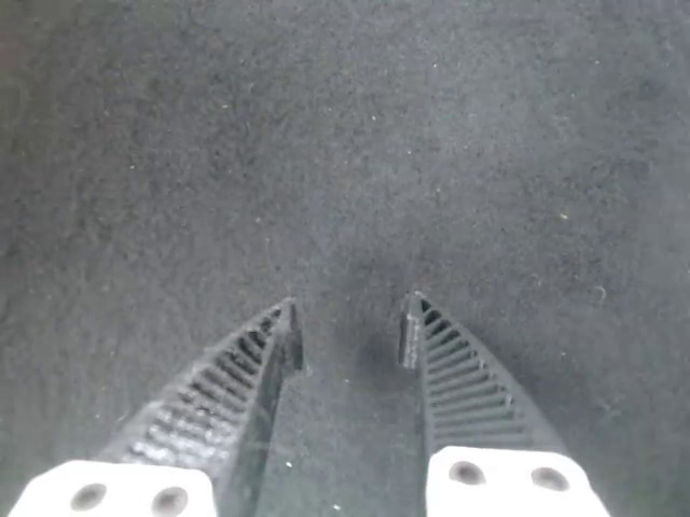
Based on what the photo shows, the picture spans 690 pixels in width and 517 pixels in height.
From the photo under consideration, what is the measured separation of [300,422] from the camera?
142 millimetres

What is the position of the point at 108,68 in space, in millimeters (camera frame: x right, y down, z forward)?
(-75, -59, 160)

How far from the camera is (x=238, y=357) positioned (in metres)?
0.104

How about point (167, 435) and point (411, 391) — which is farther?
point (411, 391)

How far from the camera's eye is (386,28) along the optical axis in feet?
0.507

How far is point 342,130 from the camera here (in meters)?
0.151

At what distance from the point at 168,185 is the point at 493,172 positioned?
100mm

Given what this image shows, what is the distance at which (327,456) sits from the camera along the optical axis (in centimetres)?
14.0

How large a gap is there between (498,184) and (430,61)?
0.044 meters

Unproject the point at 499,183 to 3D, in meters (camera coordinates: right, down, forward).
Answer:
(0.048, -0.020, 0.146)

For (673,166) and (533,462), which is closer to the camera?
(533,462)

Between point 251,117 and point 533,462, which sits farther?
point 251,117

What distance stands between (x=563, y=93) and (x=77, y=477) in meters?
0.153

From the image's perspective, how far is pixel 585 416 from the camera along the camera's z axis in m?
0.136

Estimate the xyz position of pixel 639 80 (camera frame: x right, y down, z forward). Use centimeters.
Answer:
(9.0, -5.1, 14.6)

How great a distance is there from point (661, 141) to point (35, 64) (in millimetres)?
198

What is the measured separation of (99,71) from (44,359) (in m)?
0.092

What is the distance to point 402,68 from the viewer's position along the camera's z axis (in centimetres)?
15.2

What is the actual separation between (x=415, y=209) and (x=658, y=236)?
0.227 feet

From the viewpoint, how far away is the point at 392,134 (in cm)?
15.0

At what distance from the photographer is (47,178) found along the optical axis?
0.157 metres
